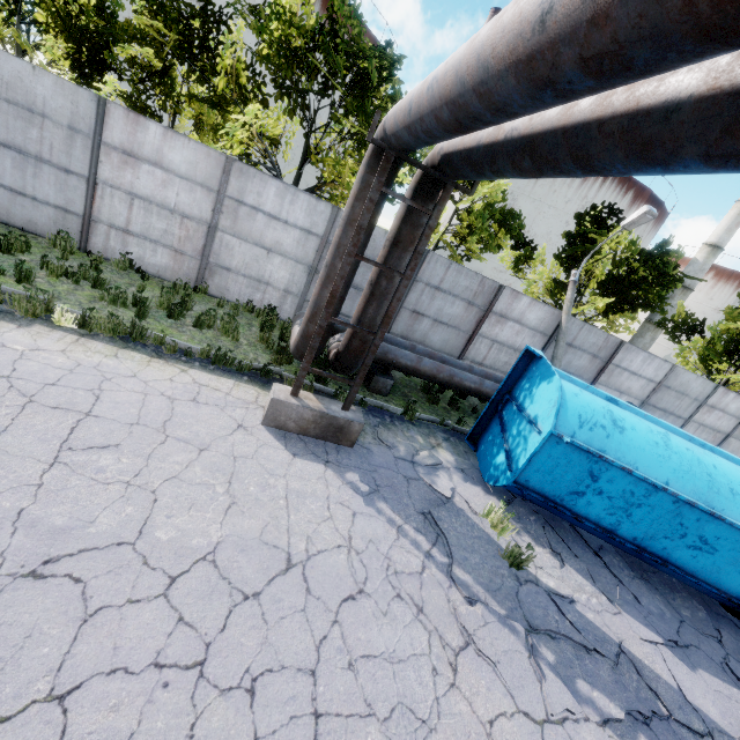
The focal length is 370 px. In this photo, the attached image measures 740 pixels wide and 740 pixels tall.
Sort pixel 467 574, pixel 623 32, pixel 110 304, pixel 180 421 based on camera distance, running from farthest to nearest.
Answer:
pixel 110 304
pixel 180 421
pixel 467 574
pixel 623 32

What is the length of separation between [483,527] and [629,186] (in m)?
91.6

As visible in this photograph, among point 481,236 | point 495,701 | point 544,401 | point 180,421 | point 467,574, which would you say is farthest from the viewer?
point 481,236

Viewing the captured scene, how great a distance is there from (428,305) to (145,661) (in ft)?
35.0

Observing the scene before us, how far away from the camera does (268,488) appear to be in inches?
209

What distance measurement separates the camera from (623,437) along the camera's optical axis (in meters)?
6.54

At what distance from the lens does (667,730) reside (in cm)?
457

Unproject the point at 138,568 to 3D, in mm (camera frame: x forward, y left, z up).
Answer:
(3691, 2313, -1978)

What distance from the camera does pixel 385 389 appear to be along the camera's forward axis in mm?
9688

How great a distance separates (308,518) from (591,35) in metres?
5.29

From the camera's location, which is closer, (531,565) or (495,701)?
(495,701)

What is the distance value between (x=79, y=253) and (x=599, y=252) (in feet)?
59.7

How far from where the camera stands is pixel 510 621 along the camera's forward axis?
4965 millimetres

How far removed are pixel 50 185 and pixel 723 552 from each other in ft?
53.4

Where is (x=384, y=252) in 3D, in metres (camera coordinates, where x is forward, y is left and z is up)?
(6.41, -0.25, 2.03)

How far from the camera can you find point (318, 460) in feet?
20.8

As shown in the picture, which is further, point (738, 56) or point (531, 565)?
point (531, 565)

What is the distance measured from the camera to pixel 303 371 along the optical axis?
647 centimetres

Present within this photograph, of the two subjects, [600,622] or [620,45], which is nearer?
[620,45]

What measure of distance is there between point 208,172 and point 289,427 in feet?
23.9

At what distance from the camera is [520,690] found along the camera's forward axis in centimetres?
422

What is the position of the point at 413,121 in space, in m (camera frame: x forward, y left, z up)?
(3.76, -0.44, 2.52)

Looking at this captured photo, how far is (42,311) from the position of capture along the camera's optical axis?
21.3ft
